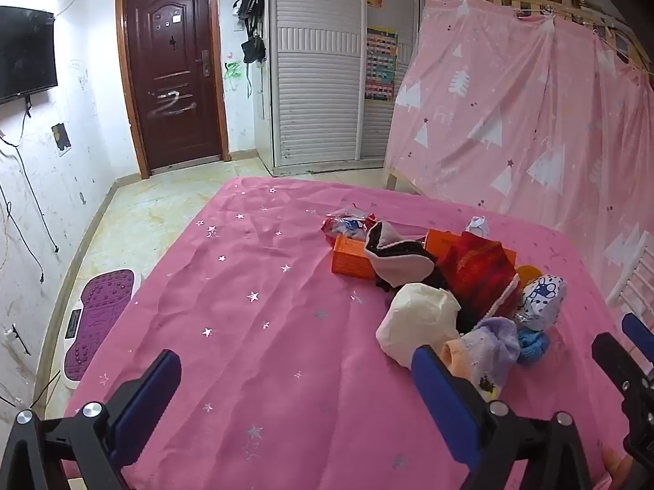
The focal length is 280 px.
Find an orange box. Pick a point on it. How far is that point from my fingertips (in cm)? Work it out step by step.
Where the fingertips would meet: at (293, 345), depth ~ 13.1 cm
Orange box: at (349, 252), depth ~ 23.2 cm
Forward = object depth - fingertip depth = 23.2 - 13.1 = 10.1 cm
Right of the fingertips ~ 4.7 cm
Down from the fingertips ~ -5.2 cm
Straight-line distance = sqrt(forward**2 + right**2 + down**2) = sqrt(10.1**2 + 4.7**2 + (-5.2)**2) = 12.3 cm
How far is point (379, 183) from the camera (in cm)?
213.6
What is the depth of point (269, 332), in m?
0.201
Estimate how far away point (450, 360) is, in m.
0.139
